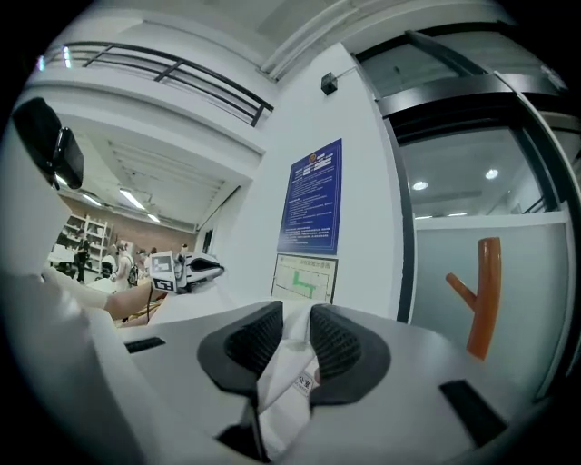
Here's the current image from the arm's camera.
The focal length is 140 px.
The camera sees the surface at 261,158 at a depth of 48 inches.
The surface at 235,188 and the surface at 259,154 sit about 22 inches from each other.
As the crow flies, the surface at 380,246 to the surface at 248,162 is 51 inches.
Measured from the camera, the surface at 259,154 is 49 inches away.
